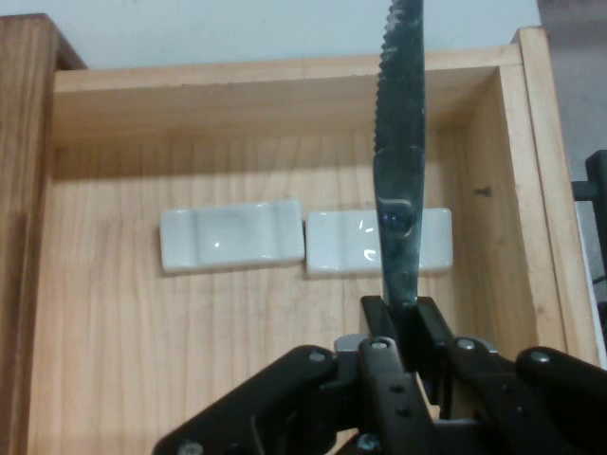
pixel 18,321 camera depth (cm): 33
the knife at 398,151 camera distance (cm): 16
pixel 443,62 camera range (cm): 38
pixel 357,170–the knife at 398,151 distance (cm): 29
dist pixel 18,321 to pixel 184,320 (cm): 12
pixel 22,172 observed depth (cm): 35
